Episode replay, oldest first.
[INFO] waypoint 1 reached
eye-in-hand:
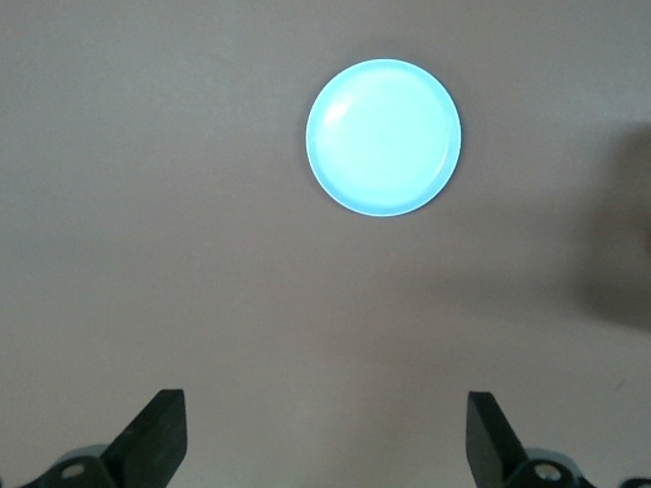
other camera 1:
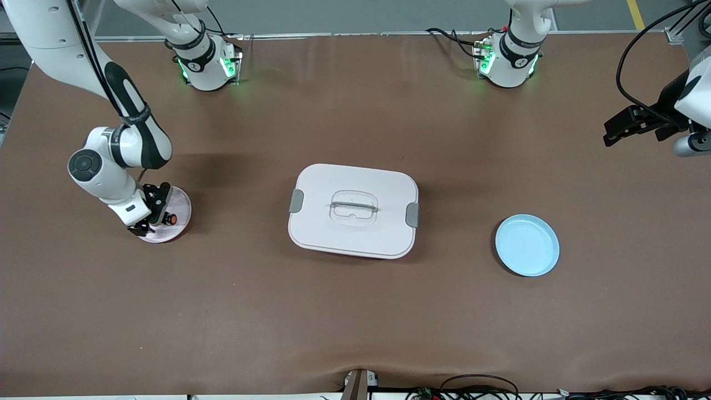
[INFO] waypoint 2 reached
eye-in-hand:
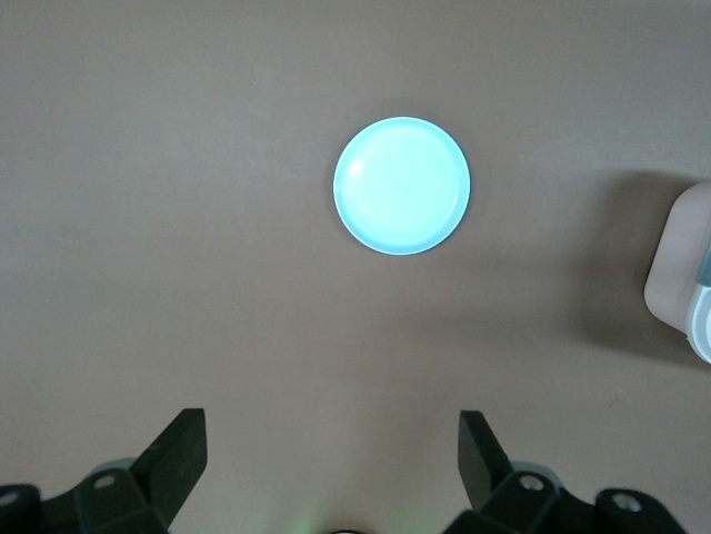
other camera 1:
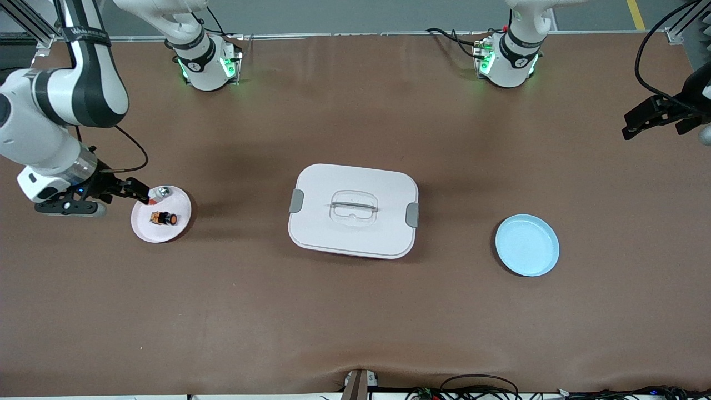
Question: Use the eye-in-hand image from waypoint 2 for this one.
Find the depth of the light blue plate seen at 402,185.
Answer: 60.0 centimetres

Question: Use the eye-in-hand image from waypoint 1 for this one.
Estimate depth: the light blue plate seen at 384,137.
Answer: 58.0 centimetres

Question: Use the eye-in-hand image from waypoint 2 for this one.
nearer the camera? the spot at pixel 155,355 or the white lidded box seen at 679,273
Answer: The white lidded box seen at 679,273

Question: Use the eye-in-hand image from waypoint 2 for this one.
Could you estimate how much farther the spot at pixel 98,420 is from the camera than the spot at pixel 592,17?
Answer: 14.1 centimetres

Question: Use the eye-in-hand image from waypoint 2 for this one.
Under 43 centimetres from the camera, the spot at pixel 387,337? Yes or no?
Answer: No

